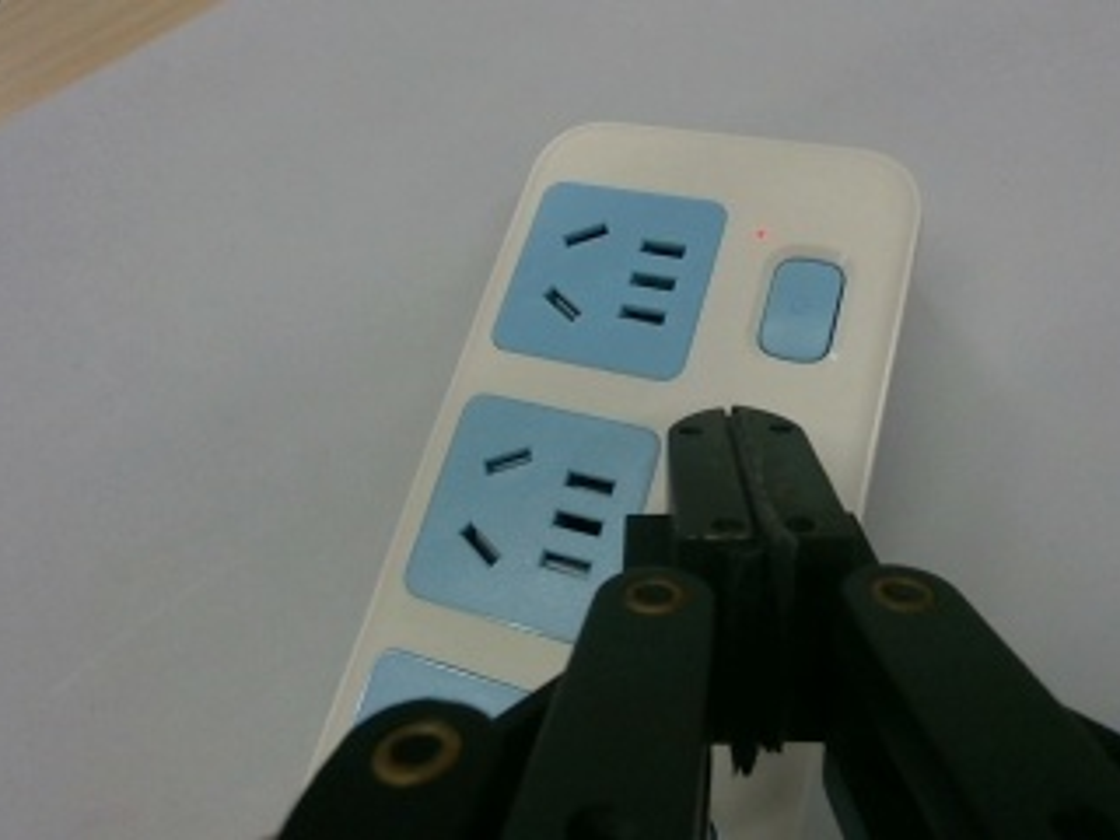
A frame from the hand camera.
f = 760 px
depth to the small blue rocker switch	12.1cm
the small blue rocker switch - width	1.1cm
